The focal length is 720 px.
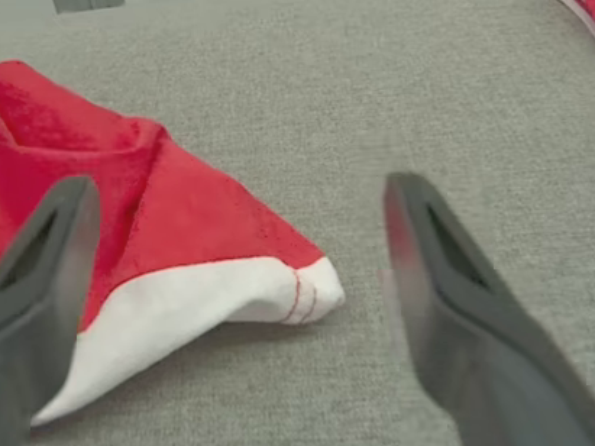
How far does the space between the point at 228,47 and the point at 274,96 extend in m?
0.06

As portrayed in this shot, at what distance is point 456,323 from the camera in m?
0.09

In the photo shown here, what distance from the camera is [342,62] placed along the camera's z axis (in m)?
0.32

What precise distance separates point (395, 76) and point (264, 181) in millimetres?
88

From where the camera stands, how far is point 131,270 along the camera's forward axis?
197mm

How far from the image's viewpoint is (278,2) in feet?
1.29

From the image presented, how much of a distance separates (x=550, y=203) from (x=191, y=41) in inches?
7.80

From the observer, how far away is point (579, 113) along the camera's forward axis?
27.8cm

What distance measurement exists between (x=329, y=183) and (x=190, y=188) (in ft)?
0.20

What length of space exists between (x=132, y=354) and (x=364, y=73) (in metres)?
0.18

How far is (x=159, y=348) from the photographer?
0.614 feet

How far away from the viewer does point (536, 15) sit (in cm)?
34.4

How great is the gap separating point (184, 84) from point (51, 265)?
0.24 m

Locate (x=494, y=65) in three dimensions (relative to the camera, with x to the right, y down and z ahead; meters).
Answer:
(0.083, -0.067, 0.310)

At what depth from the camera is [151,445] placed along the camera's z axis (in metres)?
0.19

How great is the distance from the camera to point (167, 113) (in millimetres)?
300

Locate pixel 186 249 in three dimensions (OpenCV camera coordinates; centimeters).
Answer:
(-3.1, 0.7, 19.9)

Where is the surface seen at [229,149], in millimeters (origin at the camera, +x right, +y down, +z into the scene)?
(-26, -28, 276)

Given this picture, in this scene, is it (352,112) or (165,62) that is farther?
(165,62)
